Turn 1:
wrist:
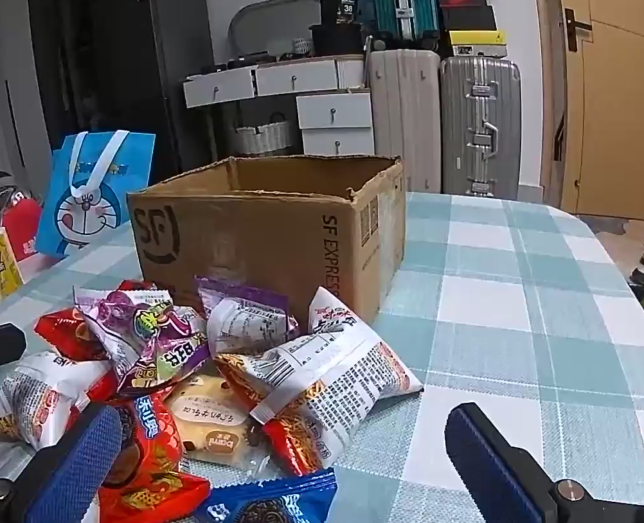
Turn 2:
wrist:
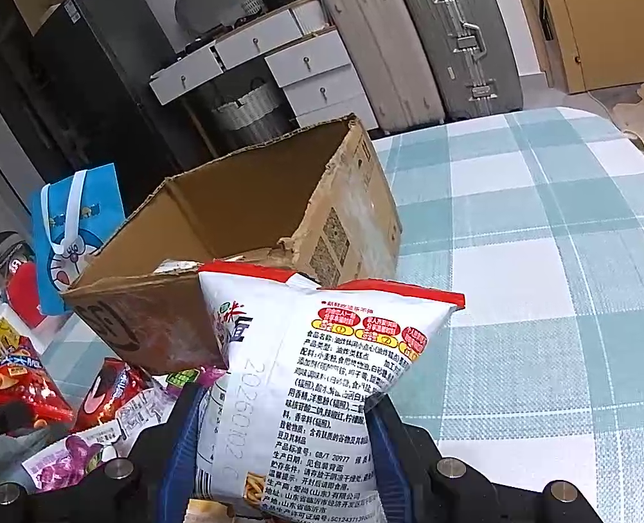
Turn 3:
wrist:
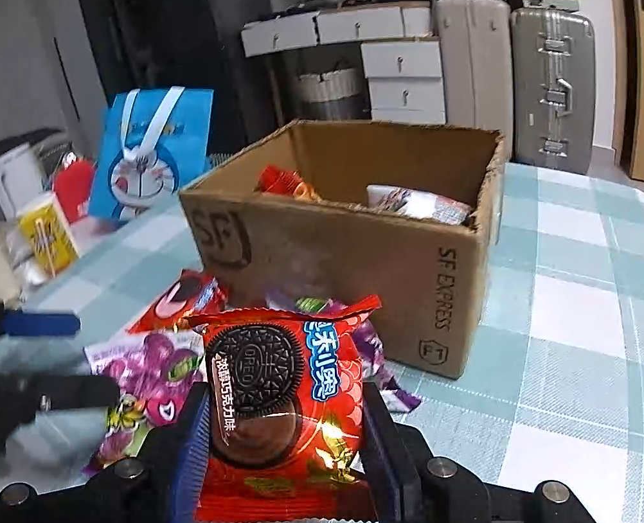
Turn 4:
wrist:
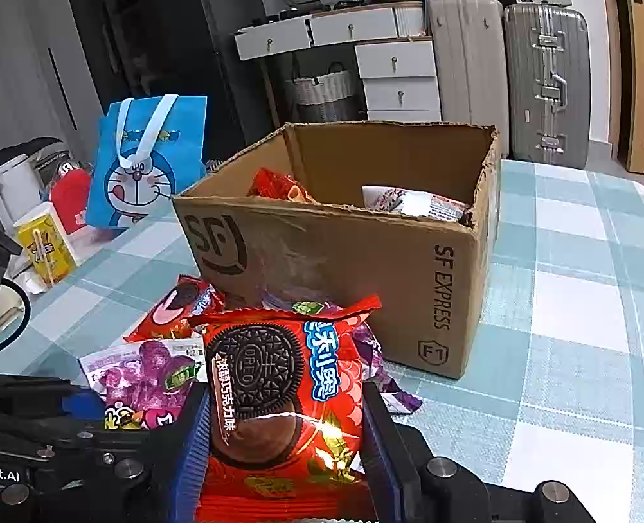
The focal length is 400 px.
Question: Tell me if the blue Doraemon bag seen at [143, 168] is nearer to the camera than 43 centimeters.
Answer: nope

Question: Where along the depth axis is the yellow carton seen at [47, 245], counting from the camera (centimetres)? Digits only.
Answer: 51.5

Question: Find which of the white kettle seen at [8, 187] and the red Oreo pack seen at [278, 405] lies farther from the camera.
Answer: white kettle

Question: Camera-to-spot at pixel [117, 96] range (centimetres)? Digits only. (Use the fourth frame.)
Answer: 234.3

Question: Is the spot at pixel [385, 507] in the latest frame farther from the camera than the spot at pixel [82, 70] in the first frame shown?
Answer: nope

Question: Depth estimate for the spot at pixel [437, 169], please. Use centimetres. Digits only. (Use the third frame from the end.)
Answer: 38.6

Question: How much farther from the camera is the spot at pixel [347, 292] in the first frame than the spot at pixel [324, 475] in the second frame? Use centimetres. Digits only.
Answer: 16.0

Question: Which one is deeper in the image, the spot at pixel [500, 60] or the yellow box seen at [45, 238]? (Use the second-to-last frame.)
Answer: spot at pixel [500, 60]

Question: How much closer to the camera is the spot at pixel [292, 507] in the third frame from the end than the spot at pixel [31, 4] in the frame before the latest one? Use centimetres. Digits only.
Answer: 202.8

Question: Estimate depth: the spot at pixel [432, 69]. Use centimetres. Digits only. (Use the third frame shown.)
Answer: 152.4

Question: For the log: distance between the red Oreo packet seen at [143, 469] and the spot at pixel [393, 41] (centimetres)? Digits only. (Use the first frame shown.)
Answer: 184.8

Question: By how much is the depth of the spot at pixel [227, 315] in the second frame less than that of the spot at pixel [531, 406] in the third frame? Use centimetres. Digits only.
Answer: 9.7

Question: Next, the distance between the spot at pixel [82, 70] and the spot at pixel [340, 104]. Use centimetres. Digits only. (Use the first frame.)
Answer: 177.4

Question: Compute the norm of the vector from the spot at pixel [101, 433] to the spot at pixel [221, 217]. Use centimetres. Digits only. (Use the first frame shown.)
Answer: 18.5

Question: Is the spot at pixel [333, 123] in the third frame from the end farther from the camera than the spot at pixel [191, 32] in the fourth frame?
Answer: nope

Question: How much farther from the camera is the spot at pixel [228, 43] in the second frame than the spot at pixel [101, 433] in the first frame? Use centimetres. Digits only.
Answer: 147.4

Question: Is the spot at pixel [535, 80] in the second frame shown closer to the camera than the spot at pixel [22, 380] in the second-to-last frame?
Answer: nope

